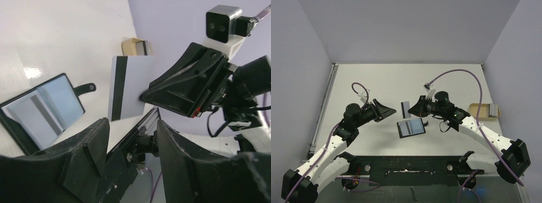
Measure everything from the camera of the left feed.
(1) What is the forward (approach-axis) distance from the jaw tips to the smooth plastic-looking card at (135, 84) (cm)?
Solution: 6.3 centimeters
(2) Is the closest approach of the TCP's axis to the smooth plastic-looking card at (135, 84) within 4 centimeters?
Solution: Yes
